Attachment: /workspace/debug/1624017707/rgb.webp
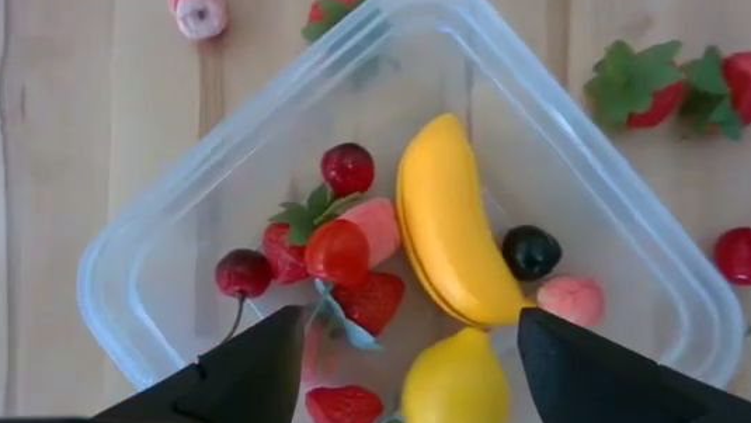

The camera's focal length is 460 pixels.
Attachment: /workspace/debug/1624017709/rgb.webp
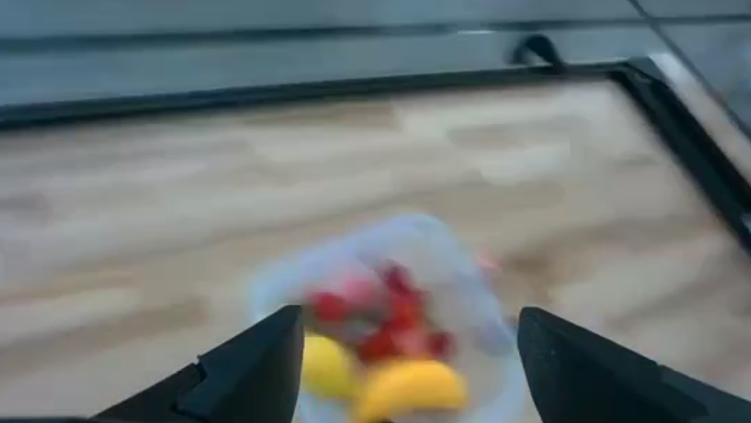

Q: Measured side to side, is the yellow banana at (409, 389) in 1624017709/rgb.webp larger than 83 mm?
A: nope
